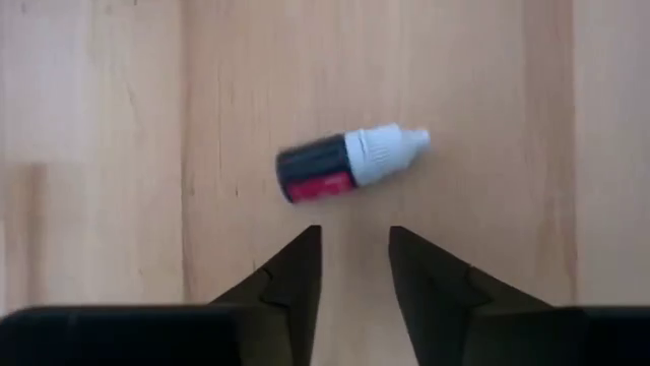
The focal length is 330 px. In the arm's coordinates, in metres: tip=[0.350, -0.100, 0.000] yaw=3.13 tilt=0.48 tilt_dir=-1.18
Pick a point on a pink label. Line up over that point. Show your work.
Pink label: pixel (332, 184)
Where the gripper would land: (360, 241)
Gap right in the picture ≈ -0.007 m
Gap up in the picture ≈ 0.019 m
Picture right, in the arm's axes = (cos(yaw), sin(yaw)) = (cos(3.13), sin(3.13)) = (-1.000, 0.012)
Picture up, in the arm's axes = (-sin(yaw), cos(yaw)) = (-0.012, -1.000)
Move = gap right * picture right + gap up * picture up = -0.007 * (-1.000, 0.012) + 0.019 * (-0.012, -1.000) = (0.007, -0.019) m
Goal = tip + move = (0.350, -0.100) + (0.007, -0.019) = (0.357, -0.119) m
Length of the move = sqrt(0.007^2 + (-0.019)^2) = 0.02025 m
Lined up to begin with (within 0.02 m)? 0.02025 >= 0.02, so no
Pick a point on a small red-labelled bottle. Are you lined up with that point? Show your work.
Small red-labelled bottle: pixel (339, 163)
Where the gripper would land: (360, 241)
Gap right in the picture ≈ -0.004 m
Gap up in the picture ≈ 0.025 m
Picture right, in the arm's axes = (cos(yaw), sin(yaw)) = (cos(3.13), sin(3.13)) = (-1.000, 0.012)
Picture up, in the arm's axes = (-sin(yaw), cos(yaw)) = (-0.012, -1.000)
Move = gap right * picture right + gap up * picture up = -0.004 * (-1.000, 0.012) + 0.025 * (-0.012, -1.000) = (0.004, -0.025) m
Goal = tip + move = (0.350, -0.100) + (0.004, -0.025) = (0.354, -0.125) m
Length of the move = sqrt(0.004^2 + (-0.025)^2) = 0.025 m
Lined up (within 0.02 m)? 0.025 >= 0.02, so no
